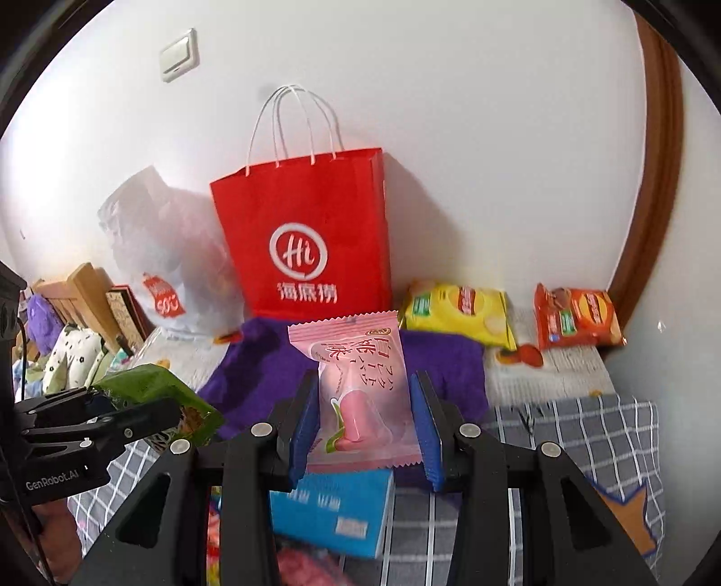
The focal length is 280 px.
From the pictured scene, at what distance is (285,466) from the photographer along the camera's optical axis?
0.212 ft

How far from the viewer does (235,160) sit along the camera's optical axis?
1.233ft

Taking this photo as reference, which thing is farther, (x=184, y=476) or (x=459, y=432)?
(x=459, y=432)

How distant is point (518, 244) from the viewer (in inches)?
15.93

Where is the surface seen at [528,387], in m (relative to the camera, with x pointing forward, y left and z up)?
(0.332, -0.227, -0.113)

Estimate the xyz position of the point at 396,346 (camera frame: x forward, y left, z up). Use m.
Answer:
(0.118, -0.013, -0.017)

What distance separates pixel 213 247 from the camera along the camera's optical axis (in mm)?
416

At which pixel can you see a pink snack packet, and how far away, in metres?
(360,388), 0.097 metres

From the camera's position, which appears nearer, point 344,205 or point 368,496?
point 368,496

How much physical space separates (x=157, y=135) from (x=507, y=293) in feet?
2.40

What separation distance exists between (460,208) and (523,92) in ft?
0.70

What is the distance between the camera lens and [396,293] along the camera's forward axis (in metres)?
0.50

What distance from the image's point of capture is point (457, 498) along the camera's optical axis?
9.07 inches

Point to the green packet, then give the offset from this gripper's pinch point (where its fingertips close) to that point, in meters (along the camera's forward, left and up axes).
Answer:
[157,388], offset (-0.006, 0.122, -0.011)

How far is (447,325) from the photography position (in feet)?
1.31

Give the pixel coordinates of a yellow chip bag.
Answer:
(460, 315)

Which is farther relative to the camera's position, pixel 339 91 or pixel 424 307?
pixel 424 307

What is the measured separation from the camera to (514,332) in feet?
1.40

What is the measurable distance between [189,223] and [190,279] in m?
0.09

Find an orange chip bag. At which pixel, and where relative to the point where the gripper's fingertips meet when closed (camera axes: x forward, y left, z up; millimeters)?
[577, 321], offset (239, -354, 12)

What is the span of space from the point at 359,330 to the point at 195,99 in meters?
0.49
